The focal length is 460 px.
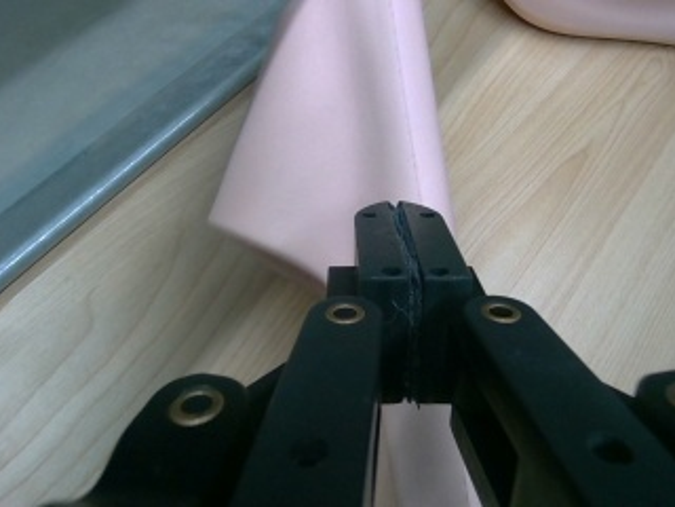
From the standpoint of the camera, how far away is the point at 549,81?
0.915ft

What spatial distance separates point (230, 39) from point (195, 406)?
0.784 ft

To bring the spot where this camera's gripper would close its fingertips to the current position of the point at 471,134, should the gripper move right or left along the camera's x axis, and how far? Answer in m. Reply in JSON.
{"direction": "right", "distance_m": 0.066}

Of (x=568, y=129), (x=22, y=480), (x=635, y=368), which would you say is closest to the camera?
(x=22, y=480)

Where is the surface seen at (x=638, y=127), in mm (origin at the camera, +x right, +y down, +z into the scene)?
(190, -79, 277)

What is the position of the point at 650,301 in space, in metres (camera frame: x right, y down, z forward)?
(0.171, 0.026, 0.239)

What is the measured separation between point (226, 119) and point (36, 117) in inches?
3.47

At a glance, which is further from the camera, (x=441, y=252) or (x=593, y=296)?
(x=593, y=296)

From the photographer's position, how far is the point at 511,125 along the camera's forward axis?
26.4cm

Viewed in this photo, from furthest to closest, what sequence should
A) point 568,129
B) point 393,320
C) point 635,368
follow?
point 568,129 > point 635,368 > point 393,320

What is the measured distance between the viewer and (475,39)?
0.28m

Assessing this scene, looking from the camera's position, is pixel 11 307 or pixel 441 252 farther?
pixel 11 307

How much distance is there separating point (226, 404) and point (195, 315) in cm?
15.3

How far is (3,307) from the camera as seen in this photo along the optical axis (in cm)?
19.9

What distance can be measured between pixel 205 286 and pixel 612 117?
0.858 ft

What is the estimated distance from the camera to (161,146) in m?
0.23

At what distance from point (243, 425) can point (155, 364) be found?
0.508ft

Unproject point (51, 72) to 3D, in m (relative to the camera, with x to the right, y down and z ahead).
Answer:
(-0.142, -0.090, 0.235)

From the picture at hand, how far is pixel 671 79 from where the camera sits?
294 mm

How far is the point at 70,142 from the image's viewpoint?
22.5cm

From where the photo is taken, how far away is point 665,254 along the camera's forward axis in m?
0.25

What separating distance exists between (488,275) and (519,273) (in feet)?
0.06

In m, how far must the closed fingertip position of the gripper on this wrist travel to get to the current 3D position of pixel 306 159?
0.07

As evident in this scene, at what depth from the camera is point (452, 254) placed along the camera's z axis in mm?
96

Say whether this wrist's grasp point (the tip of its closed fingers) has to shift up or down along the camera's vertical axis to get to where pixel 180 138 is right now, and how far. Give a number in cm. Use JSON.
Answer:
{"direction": "up", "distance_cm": 5.3}

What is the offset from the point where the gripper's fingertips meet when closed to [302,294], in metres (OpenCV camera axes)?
(-0.027, 0.024, 0.110)

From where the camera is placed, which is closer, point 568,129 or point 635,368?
point 635,368
